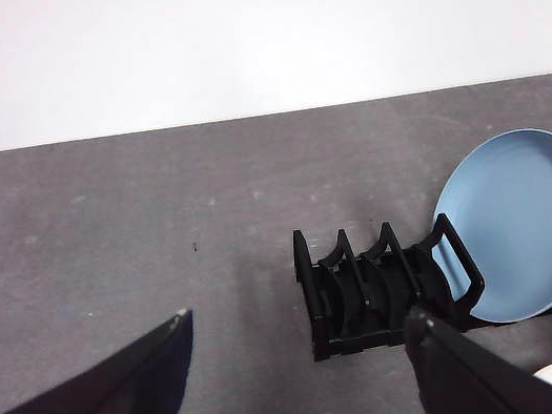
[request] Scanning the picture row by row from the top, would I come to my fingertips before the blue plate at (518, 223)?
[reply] no
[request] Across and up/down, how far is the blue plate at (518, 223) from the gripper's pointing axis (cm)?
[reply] 22.8 cm right and 9.8 cm down
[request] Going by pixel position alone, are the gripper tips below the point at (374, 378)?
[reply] no
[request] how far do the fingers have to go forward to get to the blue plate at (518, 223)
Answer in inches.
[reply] 14.1 in
